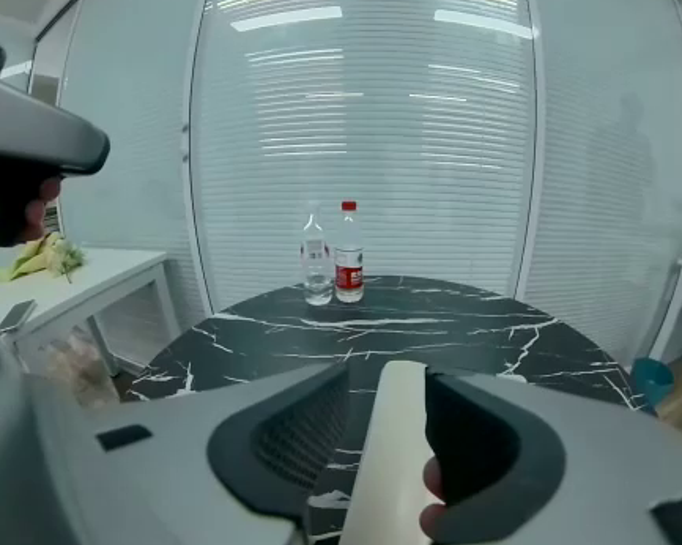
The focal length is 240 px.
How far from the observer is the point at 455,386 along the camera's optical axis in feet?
0.265

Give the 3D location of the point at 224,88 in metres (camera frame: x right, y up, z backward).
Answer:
(-0.390, 0.556, -0.600)

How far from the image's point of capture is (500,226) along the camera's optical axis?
60.2 cm

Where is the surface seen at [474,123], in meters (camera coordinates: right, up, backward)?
(0.360, 0.414, -0.512)

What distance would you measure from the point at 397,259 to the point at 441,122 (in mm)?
420

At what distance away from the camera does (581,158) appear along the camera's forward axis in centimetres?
44.7

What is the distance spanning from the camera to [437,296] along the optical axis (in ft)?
1.787

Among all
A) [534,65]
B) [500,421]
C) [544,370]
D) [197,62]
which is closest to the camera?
[500,421]

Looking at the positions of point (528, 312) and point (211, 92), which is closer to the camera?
point (528, 312)

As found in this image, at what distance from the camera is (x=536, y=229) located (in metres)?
0.556

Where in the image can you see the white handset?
(389, 481)

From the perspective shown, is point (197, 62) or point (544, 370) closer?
point (544, 370)

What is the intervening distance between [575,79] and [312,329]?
102.3 cm

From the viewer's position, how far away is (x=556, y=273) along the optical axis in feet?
1.952

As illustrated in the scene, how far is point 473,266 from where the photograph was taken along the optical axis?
0.665 metres

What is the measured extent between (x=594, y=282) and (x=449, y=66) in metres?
0.905

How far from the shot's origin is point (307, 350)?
39.6cm

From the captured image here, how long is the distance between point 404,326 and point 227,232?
0.644 m
